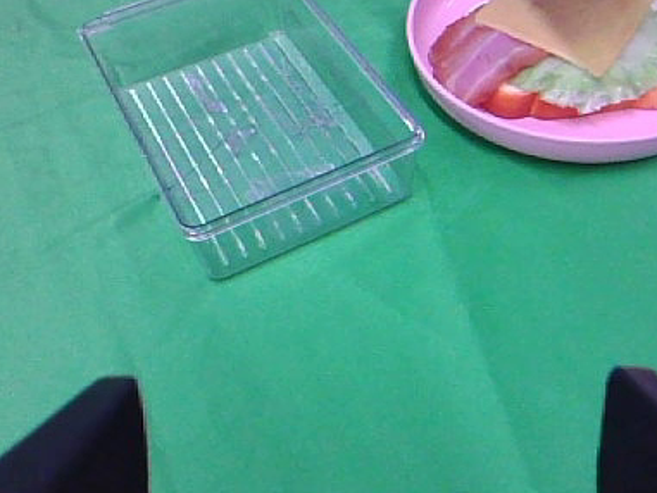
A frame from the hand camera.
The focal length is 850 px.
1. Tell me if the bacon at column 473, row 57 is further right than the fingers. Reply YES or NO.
YES
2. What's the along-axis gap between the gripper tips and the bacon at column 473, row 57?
About 0.401 meters
